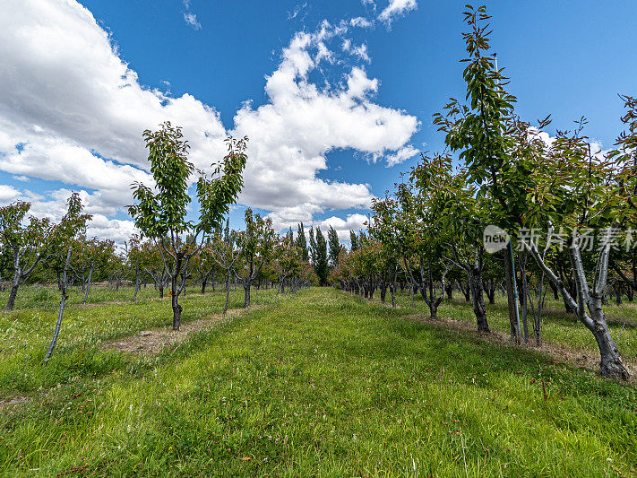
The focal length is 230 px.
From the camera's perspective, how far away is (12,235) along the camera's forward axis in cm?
1591

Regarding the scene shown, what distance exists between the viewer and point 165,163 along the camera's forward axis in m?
12.1

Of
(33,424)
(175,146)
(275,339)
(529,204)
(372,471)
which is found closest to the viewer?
(372,471)

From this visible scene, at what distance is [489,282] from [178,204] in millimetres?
33053

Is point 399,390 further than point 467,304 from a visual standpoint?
No

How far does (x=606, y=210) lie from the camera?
559 cm

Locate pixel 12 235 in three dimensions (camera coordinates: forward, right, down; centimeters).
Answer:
(1591, -2028, -20)

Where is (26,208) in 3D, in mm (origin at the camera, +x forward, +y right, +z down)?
(16765, -20384, -2093)

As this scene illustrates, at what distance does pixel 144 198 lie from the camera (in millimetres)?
12232

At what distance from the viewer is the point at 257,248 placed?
21.1m

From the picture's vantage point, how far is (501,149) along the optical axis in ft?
21.3

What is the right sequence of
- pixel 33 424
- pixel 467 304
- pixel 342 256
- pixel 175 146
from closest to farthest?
pixel 33 424
pixel 175 146
pixel 467 304
pixel 342 256

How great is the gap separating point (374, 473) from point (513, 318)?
31.0ft

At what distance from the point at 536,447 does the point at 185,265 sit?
14810mm

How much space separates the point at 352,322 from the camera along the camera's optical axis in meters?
13.0

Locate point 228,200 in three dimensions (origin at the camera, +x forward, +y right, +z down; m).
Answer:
(13.74, -5.26, -2.22)

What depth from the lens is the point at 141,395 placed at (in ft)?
17.1

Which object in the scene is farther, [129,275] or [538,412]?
[129,275]

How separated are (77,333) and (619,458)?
53.7 ft

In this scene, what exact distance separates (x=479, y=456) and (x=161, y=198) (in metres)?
15.0

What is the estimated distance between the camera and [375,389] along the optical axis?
18.6 feet

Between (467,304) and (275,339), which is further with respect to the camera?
(467,304)

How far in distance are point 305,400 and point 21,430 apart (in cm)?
472
